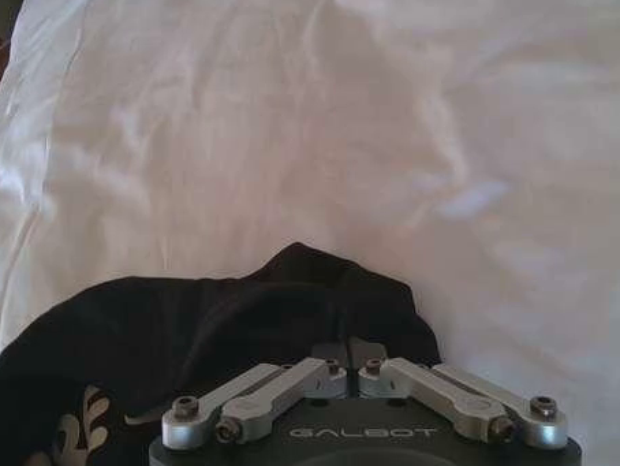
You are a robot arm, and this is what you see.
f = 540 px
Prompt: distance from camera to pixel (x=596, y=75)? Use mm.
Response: Its depth is about 287 millimetres.

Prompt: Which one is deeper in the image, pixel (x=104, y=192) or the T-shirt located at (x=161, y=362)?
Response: That's pixel (x=104, y=192).

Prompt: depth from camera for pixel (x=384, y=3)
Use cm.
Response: Its depth is about 42.4 centimetres.

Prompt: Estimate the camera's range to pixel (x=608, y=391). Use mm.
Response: Estimated at 212 millimetres.

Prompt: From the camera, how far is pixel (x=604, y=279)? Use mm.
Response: 234 millimetres.

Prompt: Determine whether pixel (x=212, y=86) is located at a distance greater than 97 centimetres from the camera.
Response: no

